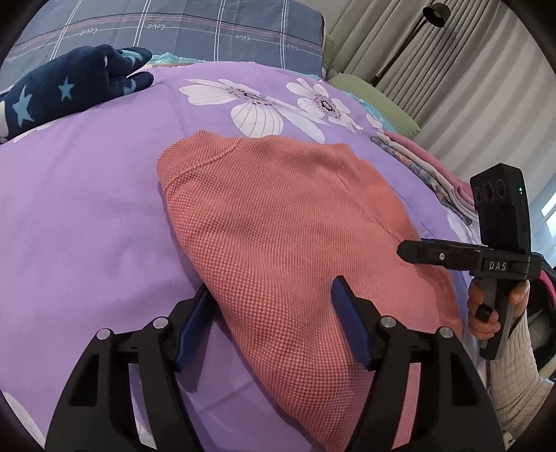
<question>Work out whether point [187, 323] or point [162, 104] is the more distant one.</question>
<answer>point [162, 104]</answer>
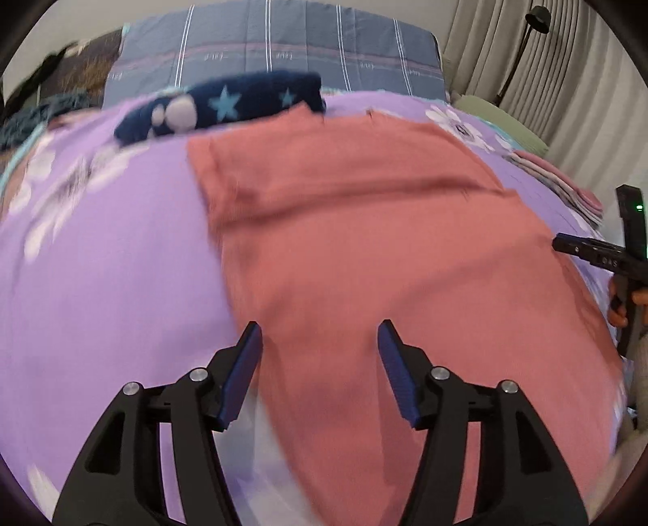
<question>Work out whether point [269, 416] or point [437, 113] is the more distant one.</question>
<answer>point [437, 113]</answer>
